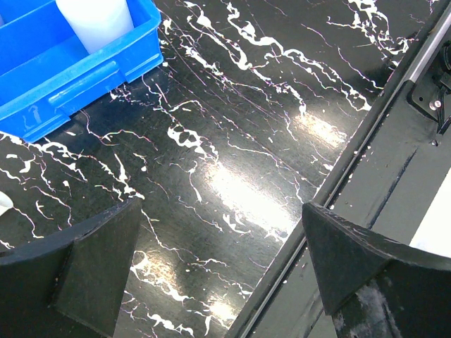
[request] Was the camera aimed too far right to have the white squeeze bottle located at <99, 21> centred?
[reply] yes
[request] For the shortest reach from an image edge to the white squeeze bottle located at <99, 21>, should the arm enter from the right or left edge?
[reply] left
